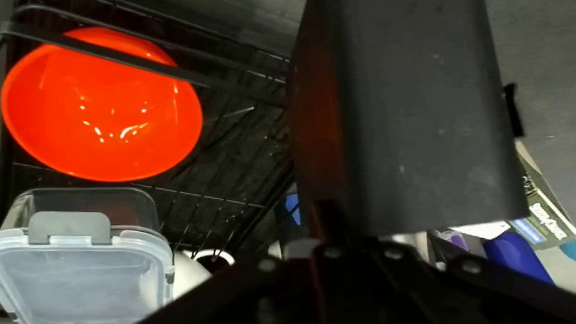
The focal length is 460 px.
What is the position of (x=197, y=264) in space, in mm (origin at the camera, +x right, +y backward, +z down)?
(-113, -556, 128)

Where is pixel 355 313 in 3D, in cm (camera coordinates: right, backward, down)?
(1.4, -9.4, 3.1)

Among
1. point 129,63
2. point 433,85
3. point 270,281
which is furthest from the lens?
point 129,63

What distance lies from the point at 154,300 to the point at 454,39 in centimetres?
36.8

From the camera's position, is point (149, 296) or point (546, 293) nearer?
point (546, 293)

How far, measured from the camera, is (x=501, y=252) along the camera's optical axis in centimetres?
73.2

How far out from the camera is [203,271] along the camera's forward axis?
21.92 inches

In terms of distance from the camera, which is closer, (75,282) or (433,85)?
(433,85)

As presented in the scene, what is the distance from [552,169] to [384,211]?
64.8cm

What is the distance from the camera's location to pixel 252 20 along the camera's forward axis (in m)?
0.394

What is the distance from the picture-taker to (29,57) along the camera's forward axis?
0.926ft

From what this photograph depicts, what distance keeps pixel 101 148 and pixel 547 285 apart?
340mm

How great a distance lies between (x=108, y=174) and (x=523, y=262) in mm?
635

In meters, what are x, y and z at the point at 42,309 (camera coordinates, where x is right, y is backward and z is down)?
(-0.229, -0.405, 0.138)

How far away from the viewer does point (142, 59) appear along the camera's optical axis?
29.7cm

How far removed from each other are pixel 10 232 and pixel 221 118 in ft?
0.678

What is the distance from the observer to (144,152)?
38.0 cm

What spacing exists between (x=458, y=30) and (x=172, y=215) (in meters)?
0.427

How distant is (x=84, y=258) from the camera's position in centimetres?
34.6

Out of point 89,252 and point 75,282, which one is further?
point 75,282

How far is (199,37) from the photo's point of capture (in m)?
0.383

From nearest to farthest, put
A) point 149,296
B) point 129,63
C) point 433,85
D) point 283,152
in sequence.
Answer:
1. point 433,85
2. point 129,63
3. point 149,296
4. point 283,152

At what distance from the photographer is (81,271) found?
1.177 feet
